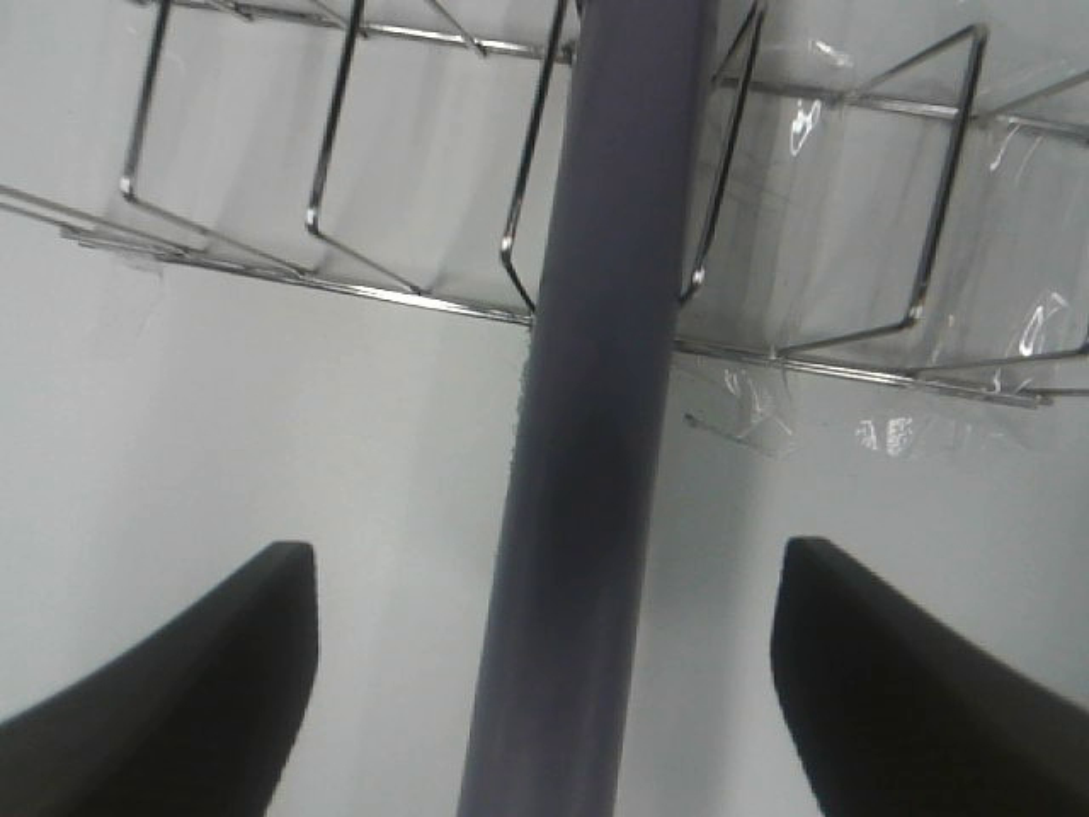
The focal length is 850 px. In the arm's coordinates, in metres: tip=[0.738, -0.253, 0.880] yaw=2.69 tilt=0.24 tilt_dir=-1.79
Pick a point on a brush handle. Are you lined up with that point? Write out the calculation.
Brush handle: at (596, 428)
Spot straight below the gripper: (554, 494)
Gap right in the image ≈ 0.008 m
Gap up in the image ≈ 0.013 m
Image right, in the arm's axes = (cos(yaw), sin(yaw)) = (cos(2.69), sin(2.69)) = (-0.900, 0.436)
Image up, in the arm's axes = (-sin(yaw), cos(yaw)) = (-0.436, -0.900)
Move = gap right · image right + gap up · image up = 0.008 · (-0.900, 0.436) + 0.013 · (-0.436, -0.900) = (-0.013, -0.008) m
Target = tip + move = (0.738, -0.253) + (-0.013, -0.008) = (0.725, -0.261) m
Distance to move = √((-0.013)² + (-0.008)²) = 0.015 m
Lined up (within 0.02 m)? 0.015 < 0.02, so yes
